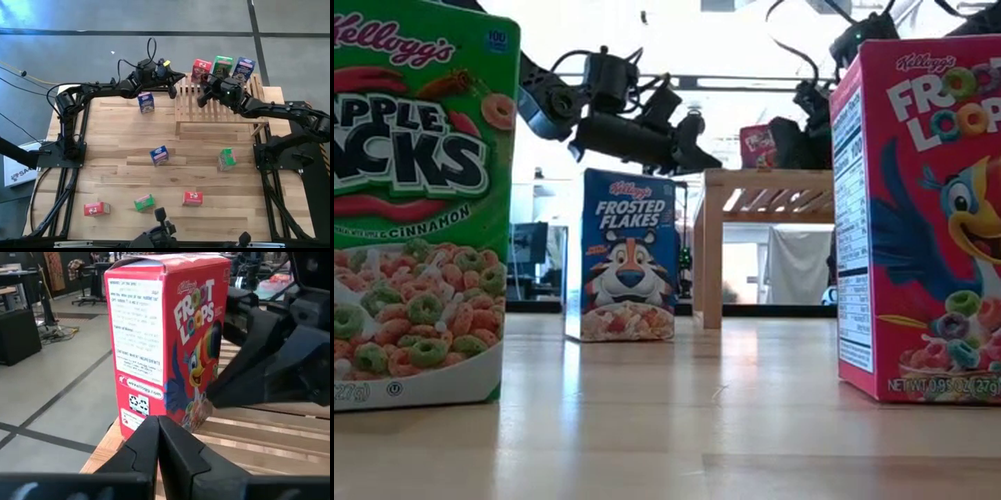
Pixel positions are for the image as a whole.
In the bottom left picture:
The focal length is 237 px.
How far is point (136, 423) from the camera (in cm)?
16.8
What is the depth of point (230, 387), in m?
0.168
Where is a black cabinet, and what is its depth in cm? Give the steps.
Position in the image: (12, 334)
Opposite edges: (5, 312), (20, 360)
Size in pixels = sqrt((20 - 5)**2 + (360 - 312)**2) = 50 px
True size ~ 60.1 cm
Depth = focal length * true size / size in pixels = 237 * 60.1 / 50 = 284.9 cm
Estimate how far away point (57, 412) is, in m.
2.032
